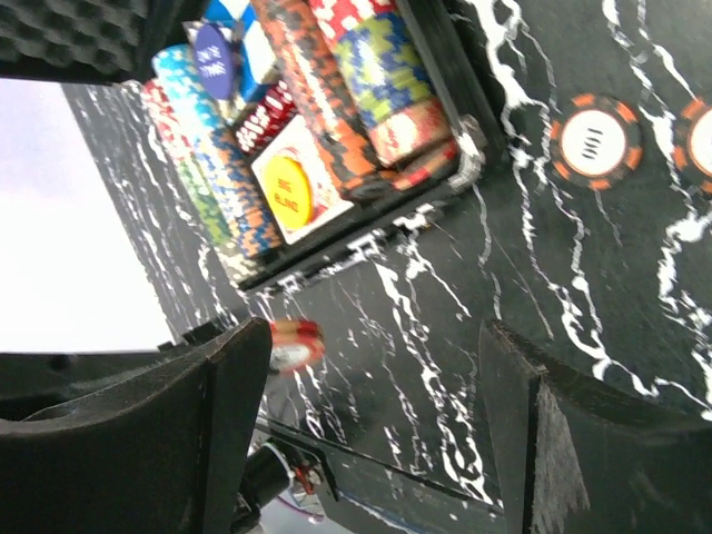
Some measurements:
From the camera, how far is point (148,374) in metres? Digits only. 0.101
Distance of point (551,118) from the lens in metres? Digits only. 0.211
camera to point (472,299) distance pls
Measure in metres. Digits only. 0.287
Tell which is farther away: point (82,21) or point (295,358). point (82,21)
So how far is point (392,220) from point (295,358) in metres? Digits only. 0.091
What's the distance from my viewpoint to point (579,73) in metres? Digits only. 0.195
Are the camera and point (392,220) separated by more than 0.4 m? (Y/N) N.
